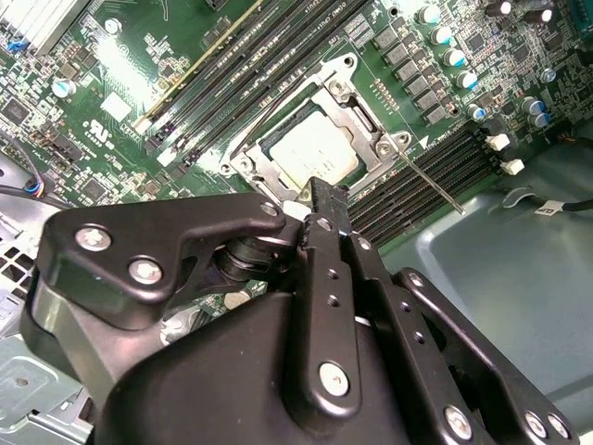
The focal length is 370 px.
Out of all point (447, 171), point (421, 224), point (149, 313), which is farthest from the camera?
point (421, 224)

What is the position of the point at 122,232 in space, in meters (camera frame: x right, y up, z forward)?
(-0.036, -0.002, 0.076)

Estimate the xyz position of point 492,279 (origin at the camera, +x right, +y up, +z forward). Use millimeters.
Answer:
(105, -31, 193)

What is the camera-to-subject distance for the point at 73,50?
191 mm

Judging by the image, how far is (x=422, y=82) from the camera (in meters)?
0.197

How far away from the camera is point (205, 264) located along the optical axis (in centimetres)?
10.0

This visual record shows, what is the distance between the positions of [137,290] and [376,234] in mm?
201

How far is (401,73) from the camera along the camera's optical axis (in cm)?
19.5

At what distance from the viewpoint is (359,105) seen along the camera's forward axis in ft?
0.659

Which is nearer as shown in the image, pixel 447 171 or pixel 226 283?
pixel 226 283

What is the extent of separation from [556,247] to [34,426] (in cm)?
31.0

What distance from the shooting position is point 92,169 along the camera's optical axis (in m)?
0.225

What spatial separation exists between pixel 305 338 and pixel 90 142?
20.4 centimetres

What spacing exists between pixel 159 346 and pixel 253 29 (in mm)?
170

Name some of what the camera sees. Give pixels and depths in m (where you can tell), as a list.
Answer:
- silver cpu cover (357, 97): 0.200 m
- thin wire locking lever (434, 184)

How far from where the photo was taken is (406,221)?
24.4 cm

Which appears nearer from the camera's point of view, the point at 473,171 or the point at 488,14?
the point at 488,14

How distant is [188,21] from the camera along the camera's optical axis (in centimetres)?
18.7
